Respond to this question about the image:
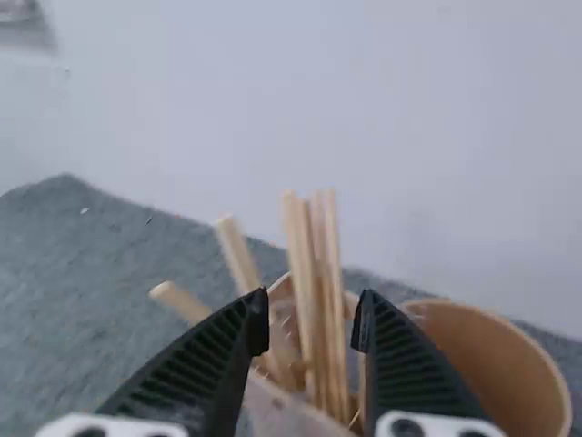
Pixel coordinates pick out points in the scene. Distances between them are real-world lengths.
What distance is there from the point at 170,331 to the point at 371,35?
0.321m

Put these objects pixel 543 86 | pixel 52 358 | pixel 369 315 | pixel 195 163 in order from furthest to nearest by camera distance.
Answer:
pixel 195 163
pixel 52 358
pixel 543 86
pixel 369 315

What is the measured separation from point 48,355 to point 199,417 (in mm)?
391

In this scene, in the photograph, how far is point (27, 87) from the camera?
1.870ft

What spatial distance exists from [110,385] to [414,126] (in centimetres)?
34.7

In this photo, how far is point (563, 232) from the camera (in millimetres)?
350

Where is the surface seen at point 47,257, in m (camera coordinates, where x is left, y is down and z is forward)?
(0.290, 0.051, 0.504)

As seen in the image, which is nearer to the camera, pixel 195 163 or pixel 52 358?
pixel 52 358

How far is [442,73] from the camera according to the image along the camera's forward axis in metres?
0.316

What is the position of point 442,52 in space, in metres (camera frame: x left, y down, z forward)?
(-0.115, -0.120, 0.307)

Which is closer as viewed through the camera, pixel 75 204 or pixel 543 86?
pixel 543 86

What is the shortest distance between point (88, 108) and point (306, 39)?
1.089 feet

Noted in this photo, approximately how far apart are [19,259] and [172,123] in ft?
0.825

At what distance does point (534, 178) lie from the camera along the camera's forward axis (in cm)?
33.3

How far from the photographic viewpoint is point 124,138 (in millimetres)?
542

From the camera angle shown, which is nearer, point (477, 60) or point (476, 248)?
point (477, 60)

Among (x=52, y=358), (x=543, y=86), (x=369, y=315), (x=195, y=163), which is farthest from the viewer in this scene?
(x=195, y=163)

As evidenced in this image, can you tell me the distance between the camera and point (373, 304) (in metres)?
0.117

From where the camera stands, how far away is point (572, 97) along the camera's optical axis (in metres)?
0.285

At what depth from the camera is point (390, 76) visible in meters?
0.334

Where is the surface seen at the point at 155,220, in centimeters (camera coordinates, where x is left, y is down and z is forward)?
(17.2, 0.8, 53.9)

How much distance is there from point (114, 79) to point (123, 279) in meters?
0.231

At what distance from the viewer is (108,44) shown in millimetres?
451
